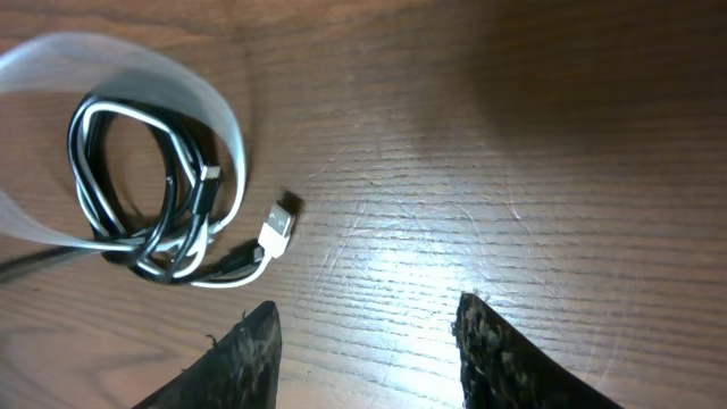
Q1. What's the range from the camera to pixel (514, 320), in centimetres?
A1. Around 15.5 cm.

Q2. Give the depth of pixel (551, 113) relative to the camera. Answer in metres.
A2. That's 0.131 m.

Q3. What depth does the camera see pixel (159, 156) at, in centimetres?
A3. About 19.7 cm from the camera.

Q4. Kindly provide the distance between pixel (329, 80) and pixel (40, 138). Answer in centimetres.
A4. ~19.9 cm

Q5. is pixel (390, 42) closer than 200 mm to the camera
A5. Yes.

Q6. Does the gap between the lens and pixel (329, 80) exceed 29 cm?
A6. No.

